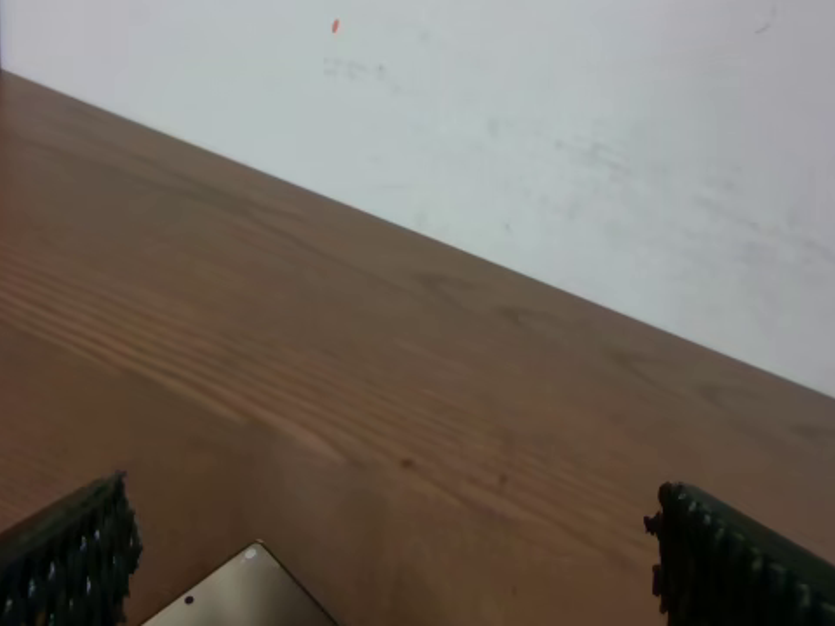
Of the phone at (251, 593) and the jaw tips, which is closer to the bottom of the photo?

the phone at (251, 593)

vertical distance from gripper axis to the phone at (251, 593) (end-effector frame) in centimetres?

14 cm down

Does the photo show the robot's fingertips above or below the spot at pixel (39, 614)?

above

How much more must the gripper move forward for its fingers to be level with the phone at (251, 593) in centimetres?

roughly 9 cm

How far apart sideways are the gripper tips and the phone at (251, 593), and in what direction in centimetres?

7 cm to the left

